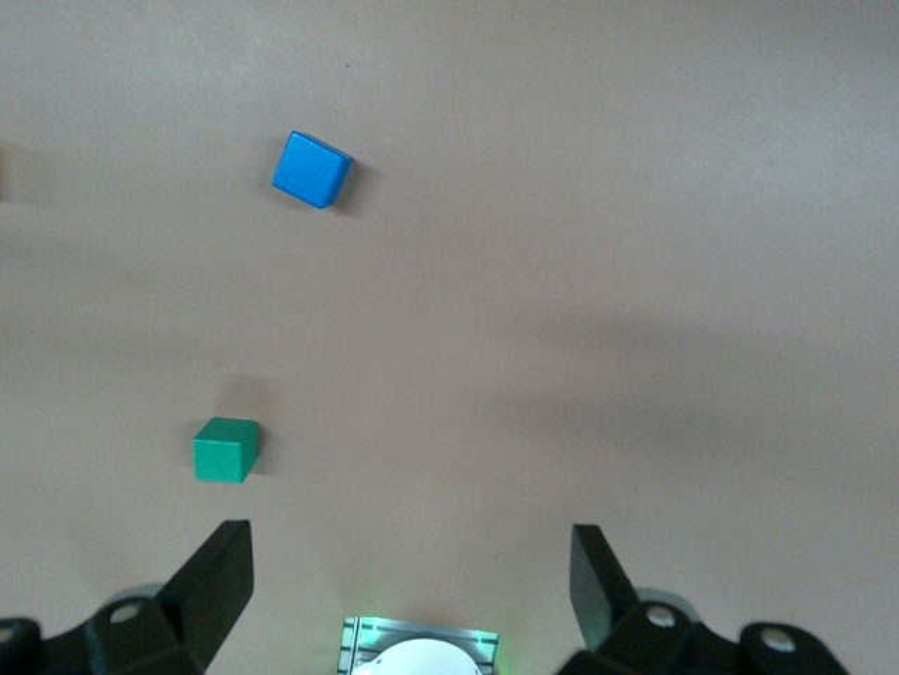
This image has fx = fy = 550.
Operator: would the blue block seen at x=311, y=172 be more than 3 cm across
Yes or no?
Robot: Yes
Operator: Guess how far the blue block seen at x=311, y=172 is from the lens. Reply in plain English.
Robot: Measured from the camera, the blue block seen at x=311, y=172 is 467 mm away.
